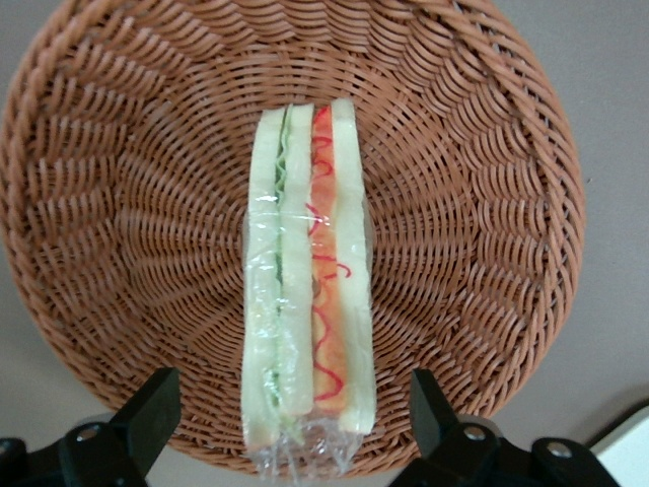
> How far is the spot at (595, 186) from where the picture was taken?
0.227 m
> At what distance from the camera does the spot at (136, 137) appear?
0.223 m
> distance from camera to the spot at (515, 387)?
0.211 m
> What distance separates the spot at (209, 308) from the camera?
0.255 m
